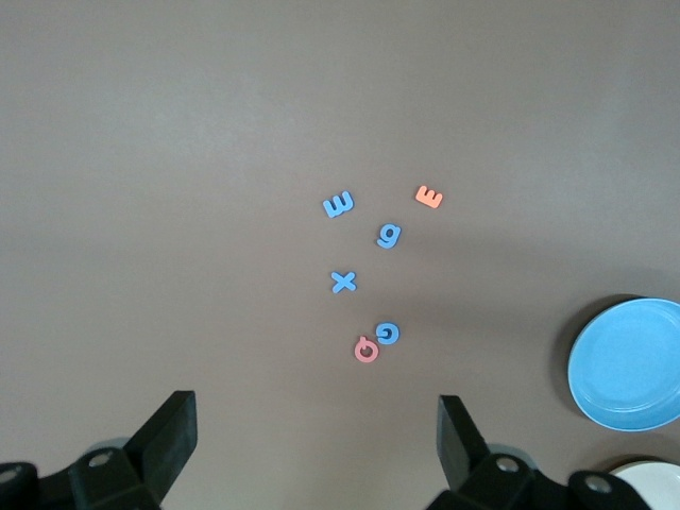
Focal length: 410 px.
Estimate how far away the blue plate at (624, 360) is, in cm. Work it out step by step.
Actual size ≈ 18.6 cm
Edge pixels: (624, 303), (624, 430)
Apparent size = 430 - 303 = 127 px
Distance from the camera = focal length · actual size / apparent size = 410 · 18.6 / 127 = 60.0 cm
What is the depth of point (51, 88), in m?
0.530
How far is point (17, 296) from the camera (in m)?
0.582
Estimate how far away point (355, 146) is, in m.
0.540
